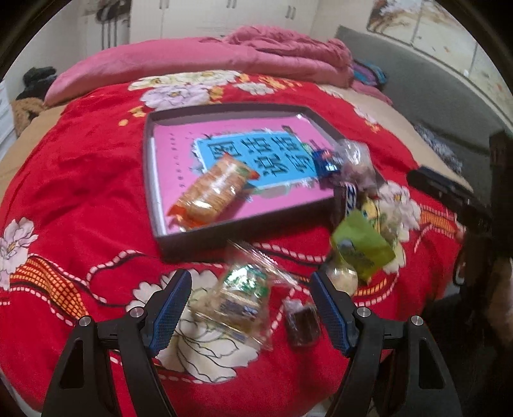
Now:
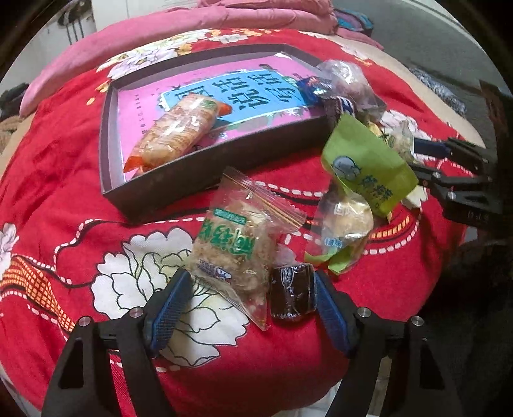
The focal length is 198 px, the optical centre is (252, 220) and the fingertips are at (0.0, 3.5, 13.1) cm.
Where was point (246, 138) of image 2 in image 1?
[271, 213]
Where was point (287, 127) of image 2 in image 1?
[303, 206]
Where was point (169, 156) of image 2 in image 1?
[210, 215]
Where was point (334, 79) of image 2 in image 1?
[345, 160]
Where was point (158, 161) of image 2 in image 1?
[200, 217]
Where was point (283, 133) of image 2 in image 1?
[299, 210]
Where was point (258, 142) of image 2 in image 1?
[280, 215]
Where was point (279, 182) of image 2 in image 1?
[290, 247]
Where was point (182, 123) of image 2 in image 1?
[221, 187]
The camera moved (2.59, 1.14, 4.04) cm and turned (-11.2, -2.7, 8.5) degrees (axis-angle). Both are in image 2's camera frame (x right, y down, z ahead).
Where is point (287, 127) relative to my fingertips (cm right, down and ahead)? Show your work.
In image 1: (303, 206)
Lens distortion: too large to triangulate
Depth ~ 13.0 cm
Right of the camera ~ 2.5 cm
Down from the camera ~ -6.6 cm
From the fingertips = (right, down, depth) - fingertips = (2.5, -6.6, 13.0) - (0.0, 3.5, 13.1) = (2.5, -10.1, -0.1) cm
Between the fingers? no
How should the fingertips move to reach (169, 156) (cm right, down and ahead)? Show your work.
In image 1: (210, 215)
Lens distortion: too large to triangulate
Depth ~ 11.9 cm
Right of the camera ~ -5.5 cm
Down from the camera ~ -4.2 cm
From the fingertips = (right, down, depth) - fingertips = (-5.5, -4.2, 11.9) - (0.0, 3.5, 13.1) = (-5.5, -7.7, -1.2) cm
Between the fingers? no
